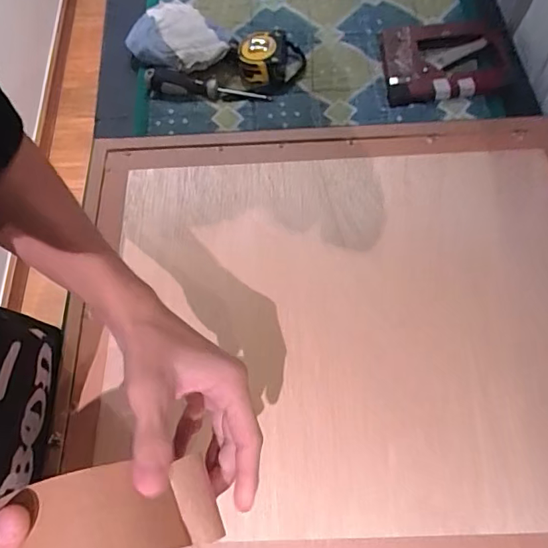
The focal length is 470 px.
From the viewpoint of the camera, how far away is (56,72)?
5.549 feet

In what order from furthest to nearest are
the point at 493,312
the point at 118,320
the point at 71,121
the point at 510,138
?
the point at 71,121, the point at 510,138, the point at 493,312, the point at 118,320

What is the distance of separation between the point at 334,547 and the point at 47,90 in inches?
72.23

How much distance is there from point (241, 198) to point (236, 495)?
0.35 meters

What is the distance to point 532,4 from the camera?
0.64 meters

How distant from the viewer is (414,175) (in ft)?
1.84

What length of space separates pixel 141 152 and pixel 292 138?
0.19 metres

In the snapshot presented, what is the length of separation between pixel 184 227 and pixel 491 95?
444 millimetres

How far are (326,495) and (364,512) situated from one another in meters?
0.04

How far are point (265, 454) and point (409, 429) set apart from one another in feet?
0.47

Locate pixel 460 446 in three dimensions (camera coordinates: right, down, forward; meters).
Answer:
(0.179, 0.166, 0.450)

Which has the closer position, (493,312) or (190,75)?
(493,312)

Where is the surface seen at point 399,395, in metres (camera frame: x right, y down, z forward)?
(0.127, 0.122, 0.474)

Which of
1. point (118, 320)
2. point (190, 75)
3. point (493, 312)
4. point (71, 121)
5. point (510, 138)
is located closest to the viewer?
point (118, 320)

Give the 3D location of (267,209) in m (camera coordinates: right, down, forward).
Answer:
(-0.008, -0.076, 0.551)

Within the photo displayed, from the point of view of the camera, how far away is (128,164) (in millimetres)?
600

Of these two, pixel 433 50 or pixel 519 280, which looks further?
pixel 433 50

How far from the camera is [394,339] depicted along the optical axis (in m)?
0.50

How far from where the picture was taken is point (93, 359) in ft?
1.63

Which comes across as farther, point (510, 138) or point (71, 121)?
point (71, 121)

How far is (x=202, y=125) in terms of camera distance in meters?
0.63

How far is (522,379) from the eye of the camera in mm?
478

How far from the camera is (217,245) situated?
21.51 inches
